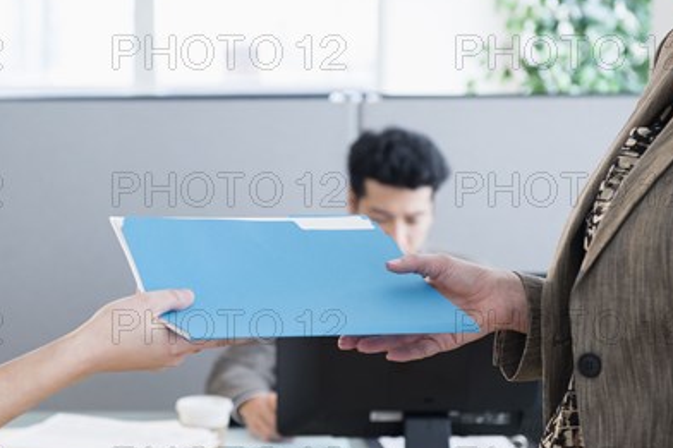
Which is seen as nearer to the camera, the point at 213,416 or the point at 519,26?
the point at 213,416

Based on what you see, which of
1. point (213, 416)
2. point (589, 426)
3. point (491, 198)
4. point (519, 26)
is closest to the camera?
point (589, 426)

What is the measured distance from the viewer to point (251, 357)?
2713 mm

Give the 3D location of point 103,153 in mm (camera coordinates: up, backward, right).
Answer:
(155, -2841, -512)

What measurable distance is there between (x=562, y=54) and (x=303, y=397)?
379 centimetres

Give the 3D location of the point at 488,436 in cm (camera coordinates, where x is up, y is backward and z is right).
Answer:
(-40, -248, 29)

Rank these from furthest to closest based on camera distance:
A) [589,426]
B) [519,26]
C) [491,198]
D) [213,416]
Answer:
[519,26]
[491,198]
[213,416]
[589,426]

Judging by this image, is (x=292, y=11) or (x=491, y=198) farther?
(x=292, y=11)

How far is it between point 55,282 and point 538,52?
11.5 ft

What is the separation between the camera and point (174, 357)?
1.38m

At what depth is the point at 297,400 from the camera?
2.34 metres

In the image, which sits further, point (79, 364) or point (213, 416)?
point (213, 416)

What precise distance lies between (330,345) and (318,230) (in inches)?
28.5

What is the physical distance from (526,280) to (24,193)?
1556 mm

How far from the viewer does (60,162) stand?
2831mm

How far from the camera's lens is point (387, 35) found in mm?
6491

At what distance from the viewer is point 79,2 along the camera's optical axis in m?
6.69

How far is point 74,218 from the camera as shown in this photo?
2.85m

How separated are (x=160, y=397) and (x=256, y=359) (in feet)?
1.03

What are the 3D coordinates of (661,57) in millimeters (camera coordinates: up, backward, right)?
(192, -1517, 374)

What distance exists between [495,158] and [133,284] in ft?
2.83

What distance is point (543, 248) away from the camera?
2.99 meters

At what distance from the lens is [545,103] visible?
2.94 metres
